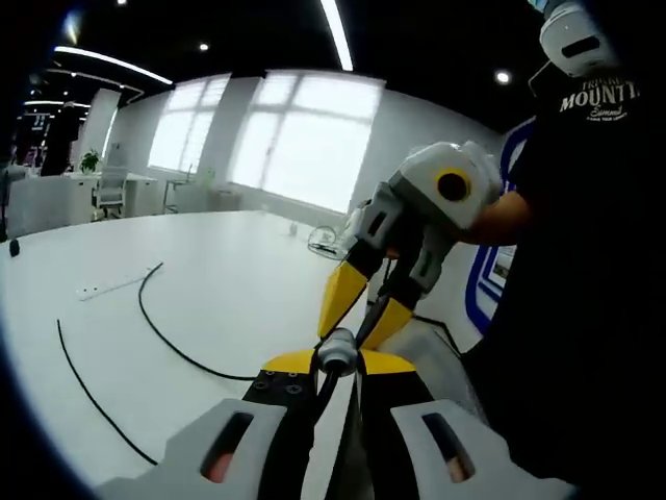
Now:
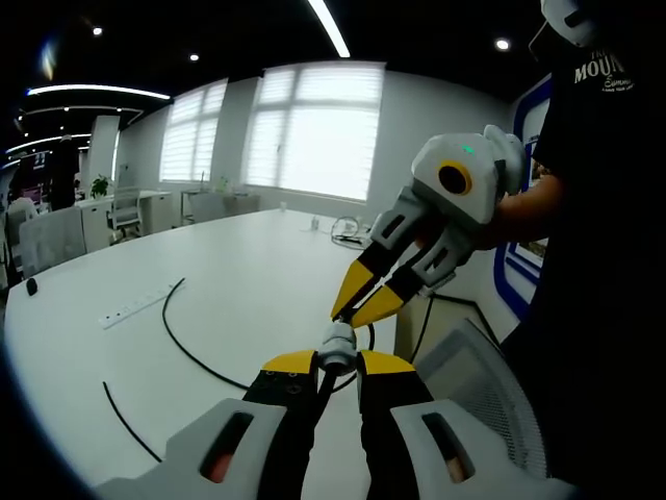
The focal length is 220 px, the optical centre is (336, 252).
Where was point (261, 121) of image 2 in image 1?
[256, 121]
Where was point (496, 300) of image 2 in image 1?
[465, 322]
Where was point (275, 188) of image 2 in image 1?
[259, 189]
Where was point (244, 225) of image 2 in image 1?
[225, 222]
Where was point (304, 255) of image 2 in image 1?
[281, 258]
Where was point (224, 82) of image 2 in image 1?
[226, 77]
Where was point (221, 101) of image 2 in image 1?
[220, 95]
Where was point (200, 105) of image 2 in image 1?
[199, 96]
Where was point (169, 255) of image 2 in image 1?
[150, 240]
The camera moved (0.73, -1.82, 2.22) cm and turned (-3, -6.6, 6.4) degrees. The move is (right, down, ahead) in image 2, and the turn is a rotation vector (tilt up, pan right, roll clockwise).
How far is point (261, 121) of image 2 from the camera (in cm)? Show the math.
In image 1: (256, 121)
Lens distortion: too large to triangulate
Depth ≈ 256.7 cm
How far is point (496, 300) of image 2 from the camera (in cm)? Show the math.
In image 1: (465, 322)
Lens distortion: too large to triangulate
Depth ≈ 177.8 cm
